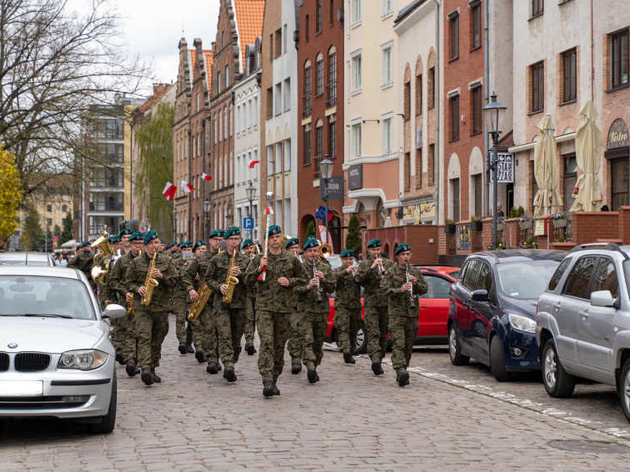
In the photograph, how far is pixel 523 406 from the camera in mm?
11714

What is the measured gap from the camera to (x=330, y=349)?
1987 centimetres

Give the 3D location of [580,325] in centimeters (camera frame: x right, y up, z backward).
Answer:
(277, -93, -1123)

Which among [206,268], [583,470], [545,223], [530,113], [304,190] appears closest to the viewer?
[583,470]

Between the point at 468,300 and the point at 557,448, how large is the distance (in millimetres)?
6756

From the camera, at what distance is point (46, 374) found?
29.2 ft

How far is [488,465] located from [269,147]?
185 feet

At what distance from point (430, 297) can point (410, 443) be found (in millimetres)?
9790

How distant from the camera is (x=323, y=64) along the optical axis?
53.2 metres

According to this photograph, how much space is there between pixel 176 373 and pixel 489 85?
20.4m

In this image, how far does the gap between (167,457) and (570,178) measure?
846 inches

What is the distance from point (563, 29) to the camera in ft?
92.8

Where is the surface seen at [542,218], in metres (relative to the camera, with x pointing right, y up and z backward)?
(5.48, 0.43, -25.97)

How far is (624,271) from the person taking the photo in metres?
10.6

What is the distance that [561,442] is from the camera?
9.17 meters

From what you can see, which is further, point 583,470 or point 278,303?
point 278,303

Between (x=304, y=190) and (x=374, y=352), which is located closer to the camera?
(x=374, y=352)

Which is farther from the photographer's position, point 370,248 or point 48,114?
point 48,114

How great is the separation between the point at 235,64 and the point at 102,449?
64.0m

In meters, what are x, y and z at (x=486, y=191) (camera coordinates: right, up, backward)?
(5.13, 1.33, -32.30)

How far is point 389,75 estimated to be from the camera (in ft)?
147

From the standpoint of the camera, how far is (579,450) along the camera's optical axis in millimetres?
8769

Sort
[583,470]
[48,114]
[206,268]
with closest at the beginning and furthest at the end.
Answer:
[583,470]
[206,268]
[48,114]
